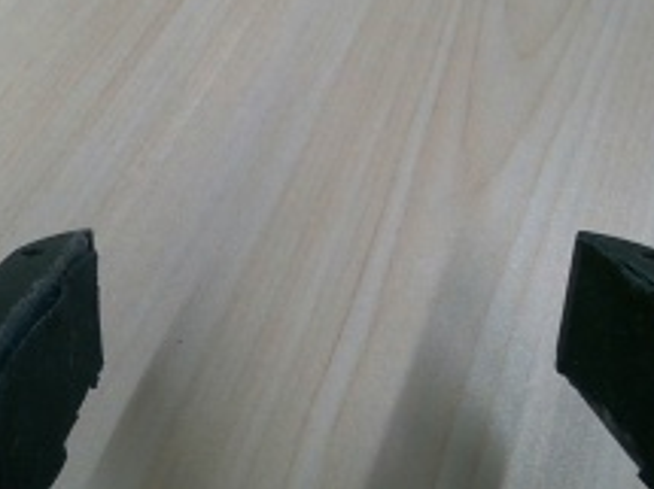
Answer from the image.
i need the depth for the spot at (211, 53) 0.151 m
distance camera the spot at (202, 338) 0.123 m
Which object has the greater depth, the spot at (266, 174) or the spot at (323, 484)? the spot at (266, 174)
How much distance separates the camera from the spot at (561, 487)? 0.120 m
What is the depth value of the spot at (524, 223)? 0.142 m
